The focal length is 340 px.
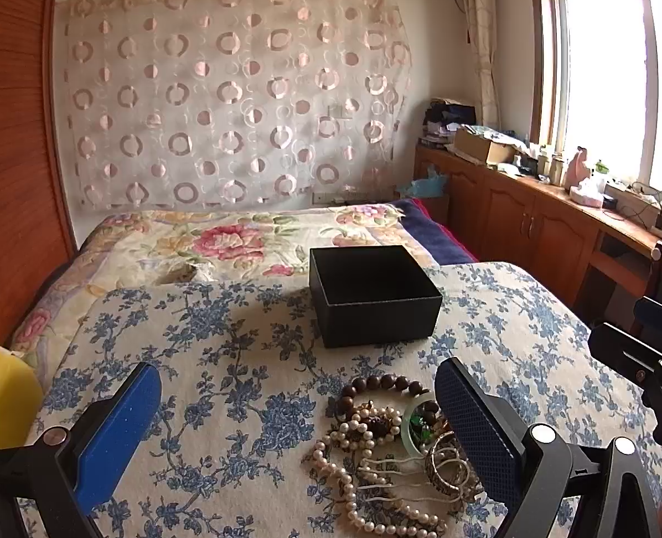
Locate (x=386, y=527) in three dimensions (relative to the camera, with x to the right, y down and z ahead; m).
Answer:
(0.044, 0.180, 0.185)

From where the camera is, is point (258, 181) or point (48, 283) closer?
point (48, 283)

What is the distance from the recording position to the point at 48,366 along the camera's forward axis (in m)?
0.513

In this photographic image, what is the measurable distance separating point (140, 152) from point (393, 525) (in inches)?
87.49

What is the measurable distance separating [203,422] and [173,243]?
3.563ft

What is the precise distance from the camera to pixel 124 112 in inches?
64.93

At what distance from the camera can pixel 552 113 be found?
1.610 meters

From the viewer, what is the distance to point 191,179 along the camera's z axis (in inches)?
78.17

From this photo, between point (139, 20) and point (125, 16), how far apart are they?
104mm

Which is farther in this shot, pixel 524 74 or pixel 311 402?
pixel 524 74

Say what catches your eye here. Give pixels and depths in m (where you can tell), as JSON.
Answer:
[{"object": "open black box", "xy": [374, 294]}, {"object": "floral quilt", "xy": [244, 239], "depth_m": 1.260}]

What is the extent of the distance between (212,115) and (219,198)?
0.547 metres

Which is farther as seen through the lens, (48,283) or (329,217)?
(329,217)

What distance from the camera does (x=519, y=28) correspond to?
151.5 centimetres

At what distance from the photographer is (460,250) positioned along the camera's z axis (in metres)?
1.264

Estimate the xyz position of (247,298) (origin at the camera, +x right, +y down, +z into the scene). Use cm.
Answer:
(-10.8, 3.8, 43.0)

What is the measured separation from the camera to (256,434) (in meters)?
0.256

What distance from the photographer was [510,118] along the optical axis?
1.874 metres
